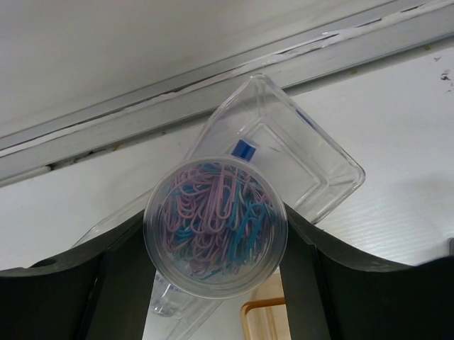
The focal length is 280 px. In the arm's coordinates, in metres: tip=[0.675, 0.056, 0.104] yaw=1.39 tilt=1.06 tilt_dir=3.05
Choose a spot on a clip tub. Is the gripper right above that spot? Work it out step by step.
Clip tub: pixel (214, 227)
Where the gripper would land: (218, 208)
Gap right in the picture ≈ 0.005 m
Gap up in the picture ≈ -0.009 m
Picture right, in the arm's axes = (cos(yaw), sin(yaw)) = (cos(1.39), sin(1.39)) = (0.180, 0.984)
Picture up, in the arm's axes = (-sin(yaw), cos(yaw)) = (-0.984, 0.180)
Move = gap right * picture right + gap up * picture up = 0.005 * (0.180, 0.984) + (-0.009) * (-0.984, 0.180) = (0.010, 0.003) m
Goal = tip + move = (0.675, 0.056) + (0.010, 0.003) = (0.685, 0.059) m
Distance to move = sqrt(0.010^2 + 0.003^2) = 0.010 m
Lined up (within 0.02 m)? 0.010 < 0.02, so yes
